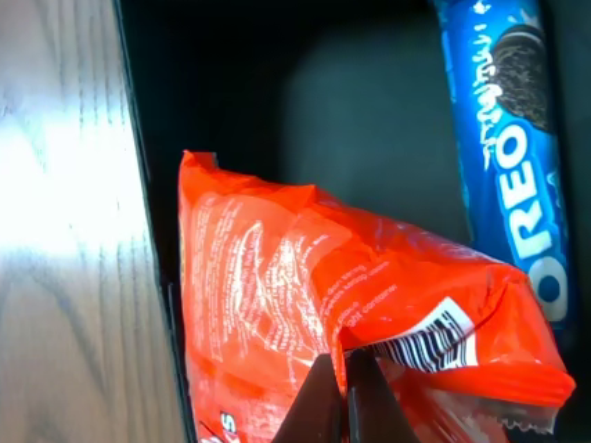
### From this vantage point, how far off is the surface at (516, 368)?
8.7 cm

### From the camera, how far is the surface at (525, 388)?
8.9 cm

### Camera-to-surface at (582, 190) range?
18.1 cm

